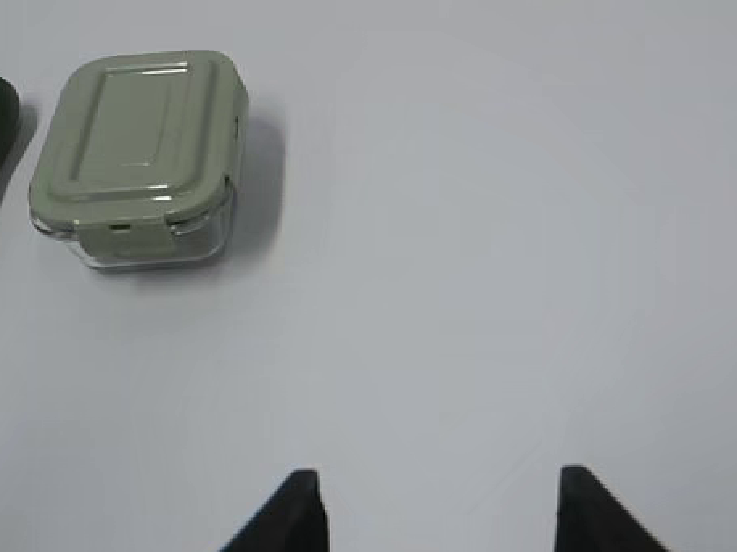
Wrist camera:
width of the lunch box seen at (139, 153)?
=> 10.3 cm
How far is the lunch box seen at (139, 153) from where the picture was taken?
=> 41.7 cm
